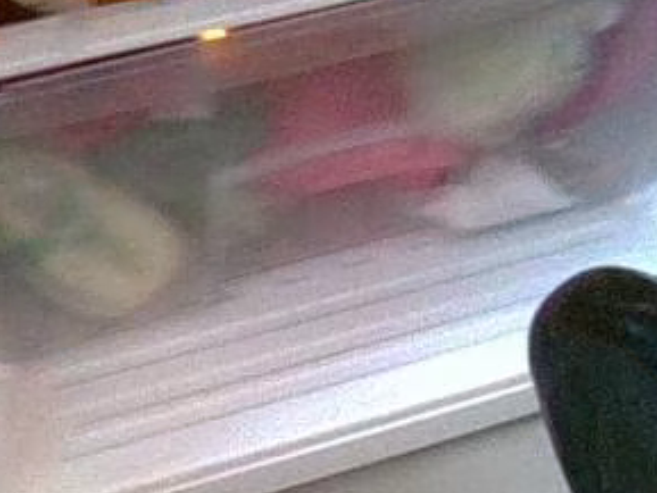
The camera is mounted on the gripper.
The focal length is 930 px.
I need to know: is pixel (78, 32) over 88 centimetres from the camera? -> nope
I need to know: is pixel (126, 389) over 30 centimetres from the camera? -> yep
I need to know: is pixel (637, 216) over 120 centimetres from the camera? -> nope
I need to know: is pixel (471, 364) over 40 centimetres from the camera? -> yep
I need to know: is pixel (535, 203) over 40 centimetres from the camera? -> yep
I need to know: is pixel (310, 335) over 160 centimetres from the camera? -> nope
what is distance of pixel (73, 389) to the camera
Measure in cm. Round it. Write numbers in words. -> sixty-six centimetres
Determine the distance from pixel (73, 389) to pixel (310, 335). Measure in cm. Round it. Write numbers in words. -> eighteen centimetres
